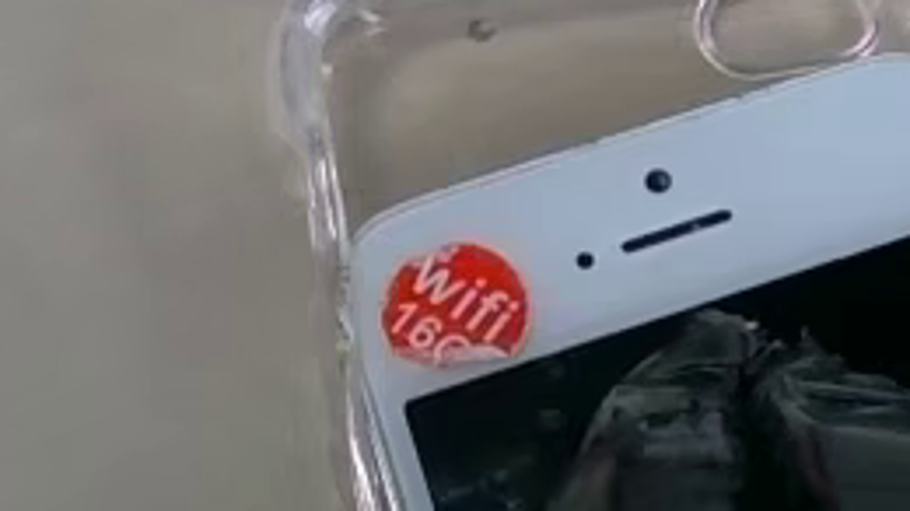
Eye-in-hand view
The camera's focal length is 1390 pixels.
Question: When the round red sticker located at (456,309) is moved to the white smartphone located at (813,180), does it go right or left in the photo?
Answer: right

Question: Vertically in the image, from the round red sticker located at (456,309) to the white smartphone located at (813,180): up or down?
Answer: up

